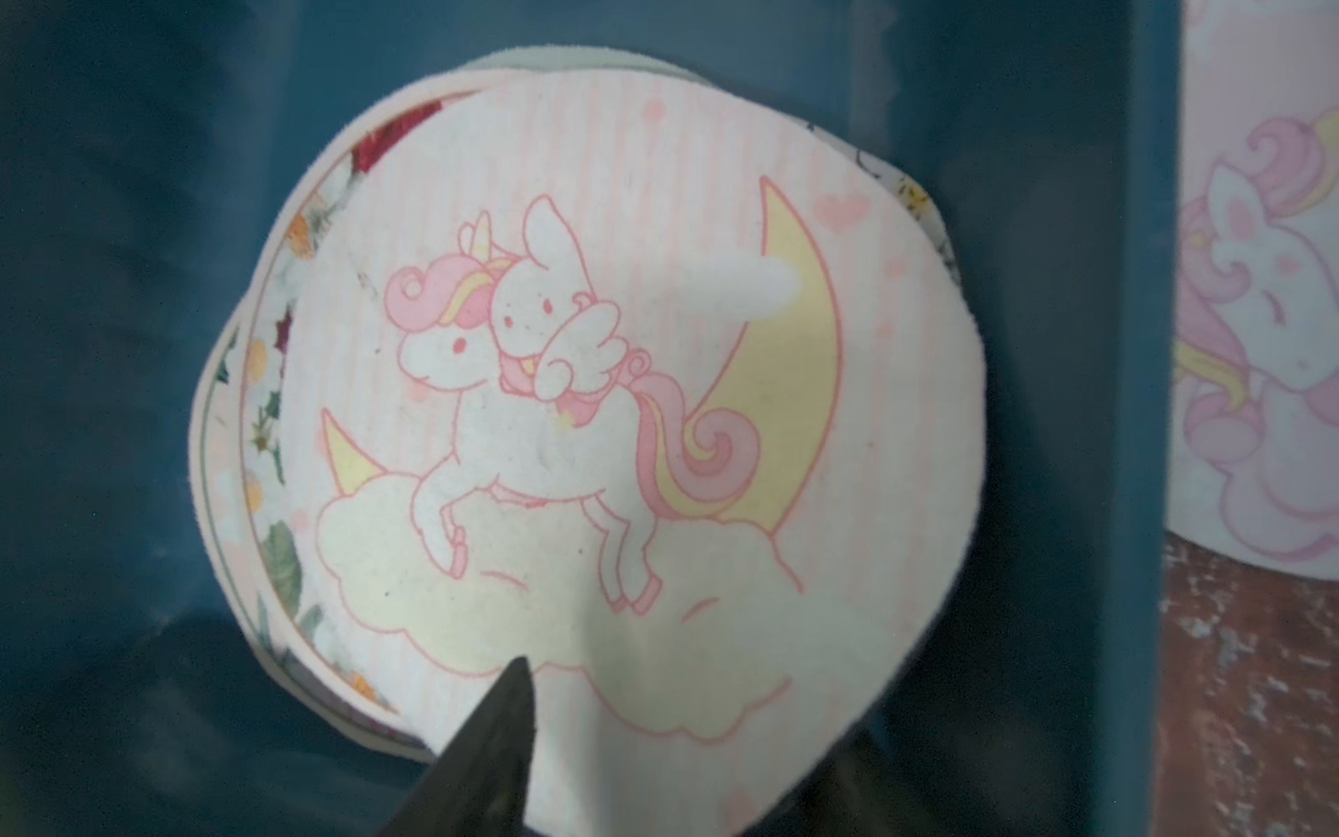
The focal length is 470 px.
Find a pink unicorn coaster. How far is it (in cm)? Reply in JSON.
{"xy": [615, 436], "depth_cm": 12.1}
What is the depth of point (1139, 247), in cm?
6.7
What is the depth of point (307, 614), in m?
0.135
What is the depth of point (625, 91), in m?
0.130
